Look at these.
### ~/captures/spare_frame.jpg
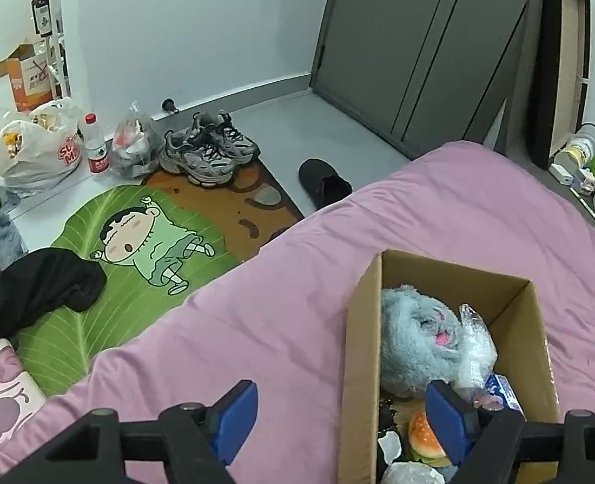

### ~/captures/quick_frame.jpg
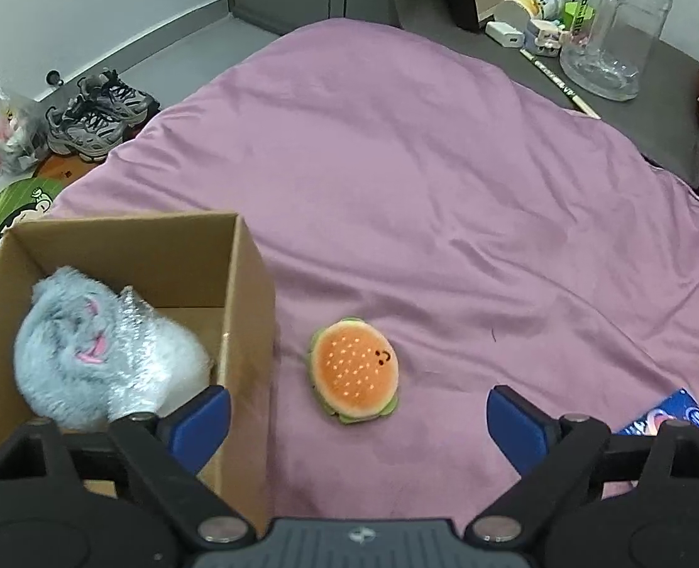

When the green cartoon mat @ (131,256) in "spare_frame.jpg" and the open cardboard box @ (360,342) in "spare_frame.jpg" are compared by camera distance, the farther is the green cartoon mat.
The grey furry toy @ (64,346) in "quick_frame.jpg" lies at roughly 207 mm from the camera.
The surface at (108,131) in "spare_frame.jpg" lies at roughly 1087 mm from the camera.
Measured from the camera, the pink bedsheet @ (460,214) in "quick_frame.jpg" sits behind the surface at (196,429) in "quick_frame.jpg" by 225 mm.
